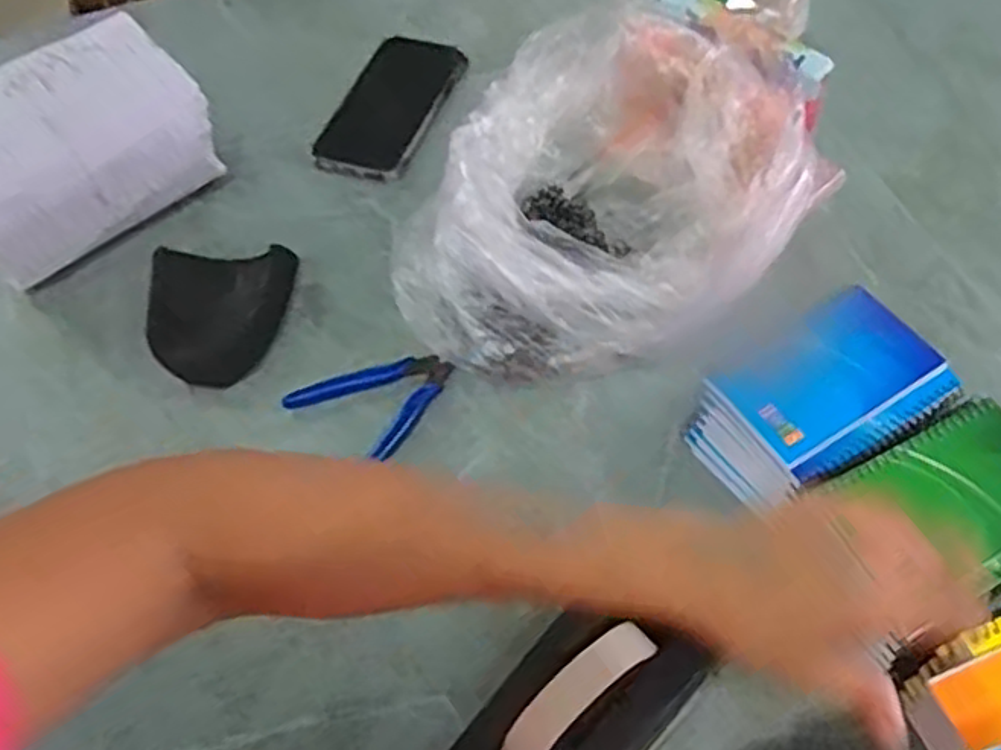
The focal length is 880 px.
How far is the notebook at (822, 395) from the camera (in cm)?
52.7
